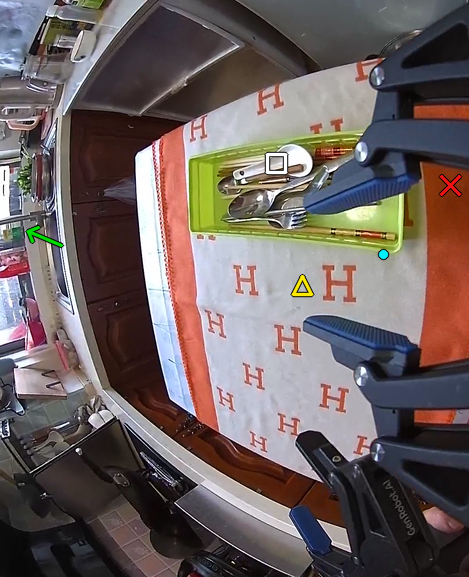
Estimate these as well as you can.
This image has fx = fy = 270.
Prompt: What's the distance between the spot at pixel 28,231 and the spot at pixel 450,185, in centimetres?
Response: They're about 150.8cm apart.

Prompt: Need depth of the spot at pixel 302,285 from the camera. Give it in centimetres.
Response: The camera is 34.2cm from the spot at pixel 302,285.

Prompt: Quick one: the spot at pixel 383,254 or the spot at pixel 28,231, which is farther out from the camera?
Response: The farther one is the spot at pixel 28,231.

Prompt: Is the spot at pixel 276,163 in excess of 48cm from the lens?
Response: No

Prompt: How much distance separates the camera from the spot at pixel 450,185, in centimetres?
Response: The depth is 18.6cm.

